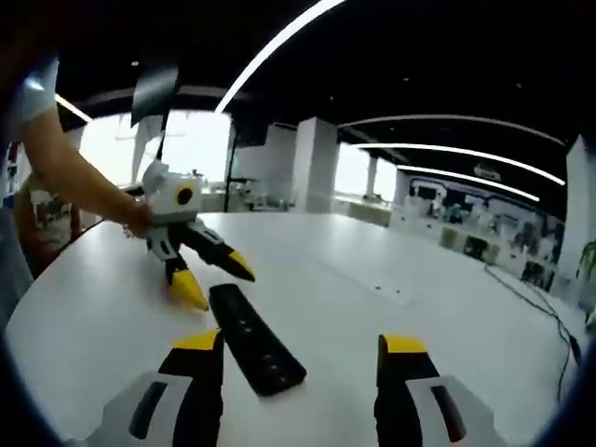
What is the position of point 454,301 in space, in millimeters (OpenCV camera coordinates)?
(282, 112, 261)

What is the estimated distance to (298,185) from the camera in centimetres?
395.2

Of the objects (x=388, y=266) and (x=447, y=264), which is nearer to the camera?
(x=388, y=266)

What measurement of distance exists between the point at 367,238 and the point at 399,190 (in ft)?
16.51

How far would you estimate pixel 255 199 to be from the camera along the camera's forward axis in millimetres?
2681

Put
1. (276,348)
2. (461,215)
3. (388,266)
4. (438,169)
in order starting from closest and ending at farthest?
1. (276,348)
2. (388,266)
3. (461,215)
4. (438,169)

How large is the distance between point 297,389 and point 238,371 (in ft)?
0.16

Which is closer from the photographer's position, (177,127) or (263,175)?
(177,127)

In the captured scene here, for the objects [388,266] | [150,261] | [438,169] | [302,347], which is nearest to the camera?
[302,347]

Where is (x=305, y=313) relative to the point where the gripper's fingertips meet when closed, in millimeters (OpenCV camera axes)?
(-3, 33, 97)

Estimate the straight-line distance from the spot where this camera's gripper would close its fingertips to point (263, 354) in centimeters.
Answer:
5.6

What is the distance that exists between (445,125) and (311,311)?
13.589 ft

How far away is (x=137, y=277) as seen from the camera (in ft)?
0.73

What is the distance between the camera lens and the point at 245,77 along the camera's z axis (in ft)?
6.58

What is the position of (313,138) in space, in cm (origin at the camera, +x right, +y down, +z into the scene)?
(28.2, -202.6, 356.4)

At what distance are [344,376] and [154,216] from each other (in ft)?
0.91

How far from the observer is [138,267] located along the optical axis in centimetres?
24.6

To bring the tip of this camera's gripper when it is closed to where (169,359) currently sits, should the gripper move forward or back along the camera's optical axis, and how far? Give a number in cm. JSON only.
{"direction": "back", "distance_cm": 6.2}

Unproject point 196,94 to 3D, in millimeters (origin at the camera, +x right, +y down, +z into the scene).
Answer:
(-1718, -2416, 2269)

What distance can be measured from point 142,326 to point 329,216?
949 millimetres

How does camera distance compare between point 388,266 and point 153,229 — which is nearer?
point 153,229

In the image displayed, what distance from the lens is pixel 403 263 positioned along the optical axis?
43.5cm

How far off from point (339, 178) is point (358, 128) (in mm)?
1322

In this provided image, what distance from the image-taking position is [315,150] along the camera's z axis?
3655mm

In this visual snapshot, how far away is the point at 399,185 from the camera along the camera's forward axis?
15.599 feet

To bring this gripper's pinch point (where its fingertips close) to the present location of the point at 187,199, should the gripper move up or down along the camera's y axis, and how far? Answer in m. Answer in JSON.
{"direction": "up", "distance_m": 0.110}

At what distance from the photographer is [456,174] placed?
3548 millimetres
